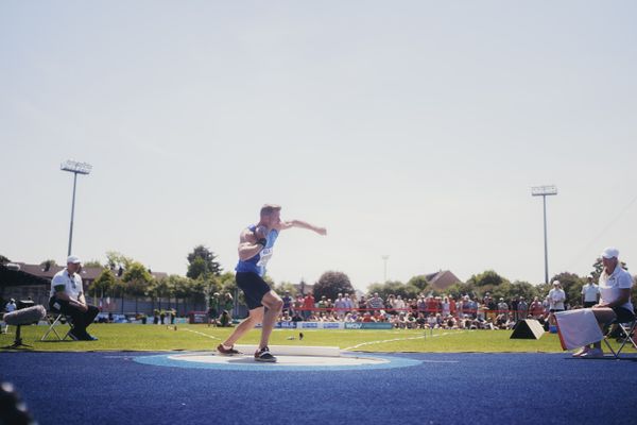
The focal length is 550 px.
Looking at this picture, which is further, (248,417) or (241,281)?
(241,281)

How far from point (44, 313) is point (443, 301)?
24350mm

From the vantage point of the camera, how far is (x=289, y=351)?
7.83 m

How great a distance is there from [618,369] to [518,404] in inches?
140

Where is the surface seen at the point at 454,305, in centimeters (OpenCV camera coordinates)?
(757, 515, 3023)

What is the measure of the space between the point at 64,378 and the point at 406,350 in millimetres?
7124

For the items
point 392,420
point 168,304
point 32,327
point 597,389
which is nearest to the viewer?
point 392,420

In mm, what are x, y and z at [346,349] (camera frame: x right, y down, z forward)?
(541, 2625, 10492)

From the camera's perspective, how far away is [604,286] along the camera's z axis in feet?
27.5

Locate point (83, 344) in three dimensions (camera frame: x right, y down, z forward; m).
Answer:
(-4.26, 2.39, 9.88)

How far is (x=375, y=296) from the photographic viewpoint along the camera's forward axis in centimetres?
3244

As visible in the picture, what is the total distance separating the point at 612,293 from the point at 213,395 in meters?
6.83

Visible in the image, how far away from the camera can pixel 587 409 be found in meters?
3.39

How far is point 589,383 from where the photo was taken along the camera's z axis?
490 cm

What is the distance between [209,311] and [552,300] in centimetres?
1667

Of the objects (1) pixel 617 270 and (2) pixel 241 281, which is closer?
(2) pixel 241 281

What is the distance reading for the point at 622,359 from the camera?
800 centimetres

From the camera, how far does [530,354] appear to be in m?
9.34

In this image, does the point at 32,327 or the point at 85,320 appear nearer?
the point at 85,320

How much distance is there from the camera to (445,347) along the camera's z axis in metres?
11.2

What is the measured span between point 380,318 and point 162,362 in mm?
25751

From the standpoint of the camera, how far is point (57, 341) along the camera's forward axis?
35.5ft

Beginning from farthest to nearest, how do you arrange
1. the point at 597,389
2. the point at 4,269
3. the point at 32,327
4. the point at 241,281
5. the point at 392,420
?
1. the point at 32,327
2. the point at 4,269
3. the point at 241,281
4. the point at 597,389
5. the point at 392,420
